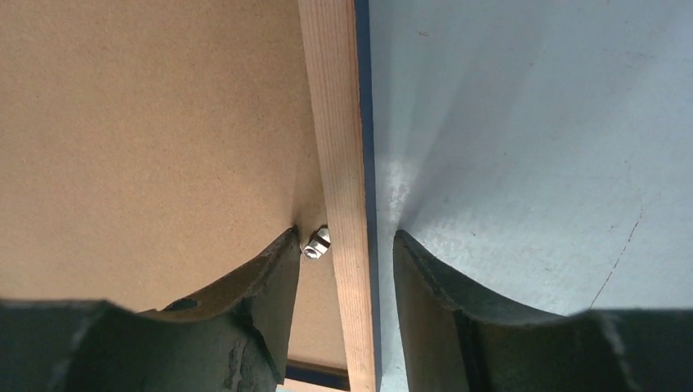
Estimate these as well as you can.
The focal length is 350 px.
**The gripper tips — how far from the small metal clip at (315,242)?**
The fingertips are 0.6 inches from the small metal clip at (315,242).

